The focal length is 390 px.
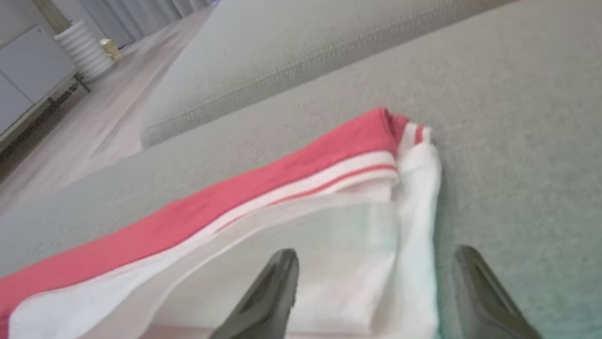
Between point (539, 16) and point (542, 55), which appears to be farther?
point (539, 16)

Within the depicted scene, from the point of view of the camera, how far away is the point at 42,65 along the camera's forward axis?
2826 millimetres

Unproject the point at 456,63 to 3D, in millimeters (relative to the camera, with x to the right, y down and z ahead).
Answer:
(91, -63, 227)

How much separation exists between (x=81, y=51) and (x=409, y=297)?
141.94 inches

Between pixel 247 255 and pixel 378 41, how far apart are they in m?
0.391

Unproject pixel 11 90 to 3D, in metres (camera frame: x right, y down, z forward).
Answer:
(-1.642, -0.436, 2.558)

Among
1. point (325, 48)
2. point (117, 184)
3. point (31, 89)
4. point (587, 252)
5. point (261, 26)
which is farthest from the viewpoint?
point (31, 89)

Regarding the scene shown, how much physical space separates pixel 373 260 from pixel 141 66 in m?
3.054

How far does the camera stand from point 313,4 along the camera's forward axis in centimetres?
56.4

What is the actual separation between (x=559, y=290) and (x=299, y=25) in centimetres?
50.2

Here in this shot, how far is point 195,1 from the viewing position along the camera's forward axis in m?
3.686

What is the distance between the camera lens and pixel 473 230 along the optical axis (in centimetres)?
12.7

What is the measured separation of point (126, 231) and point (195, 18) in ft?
11.536

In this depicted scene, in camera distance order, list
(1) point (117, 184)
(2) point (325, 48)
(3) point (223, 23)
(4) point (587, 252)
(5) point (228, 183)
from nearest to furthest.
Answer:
(4) point (587, 252)
(5) point (228, 183)
(1) point (117, 184)
(2) point (325, 48)
(3) point (223, 23)

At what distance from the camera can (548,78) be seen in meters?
0.172

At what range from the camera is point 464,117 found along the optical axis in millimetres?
179

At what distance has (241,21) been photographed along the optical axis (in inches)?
25.71

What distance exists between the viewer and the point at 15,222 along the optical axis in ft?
1.341

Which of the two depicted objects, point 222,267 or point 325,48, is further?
point 325,48

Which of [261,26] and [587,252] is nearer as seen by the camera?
[587,252]

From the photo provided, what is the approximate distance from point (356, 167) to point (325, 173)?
1.4 centimetres

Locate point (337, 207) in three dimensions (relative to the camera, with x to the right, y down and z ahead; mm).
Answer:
(13, 14, 142)

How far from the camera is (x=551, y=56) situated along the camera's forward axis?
0.611 ft
